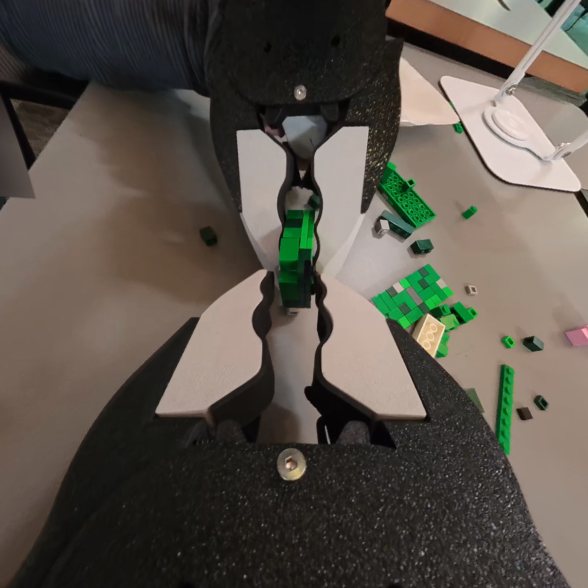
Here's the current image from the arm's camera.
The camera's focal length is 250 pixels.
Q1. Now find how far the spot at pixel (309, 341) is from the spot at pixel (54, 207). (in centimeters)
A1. 19.2 cm

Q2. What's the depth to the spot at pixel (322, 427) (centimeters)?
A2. 14.7 cm

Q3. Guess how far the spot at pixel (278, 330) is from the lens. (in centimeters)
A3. 16.6 cm

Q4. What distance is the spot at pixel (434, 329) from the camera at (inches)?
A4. 7.2 in

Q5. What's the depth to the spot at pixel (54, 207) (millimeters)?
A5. 164 mm

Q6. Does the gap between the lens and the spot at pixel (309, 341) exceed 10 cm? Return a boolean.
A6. true

